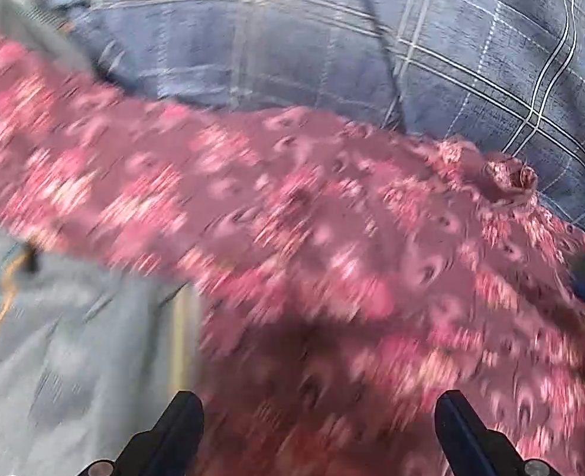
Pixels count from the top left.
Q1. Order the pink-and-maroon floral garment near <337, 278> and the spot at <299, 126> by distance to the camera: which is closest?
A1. The pink-and-maroon floral garment near <337, 278>

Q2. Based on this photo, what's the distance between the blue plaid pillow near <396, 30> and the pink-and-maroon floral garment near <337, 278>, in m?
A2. About 0.219 metres

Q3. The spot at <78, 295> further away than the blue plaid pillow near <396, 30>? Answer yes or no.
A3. No

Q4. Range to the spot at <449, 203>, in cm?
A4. About 27.8 centimetres

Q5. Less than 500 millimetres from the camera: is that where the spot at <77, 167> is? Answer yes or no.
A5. Yes

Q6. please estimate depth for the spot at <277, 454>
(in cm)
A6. About 14.3 centimetres

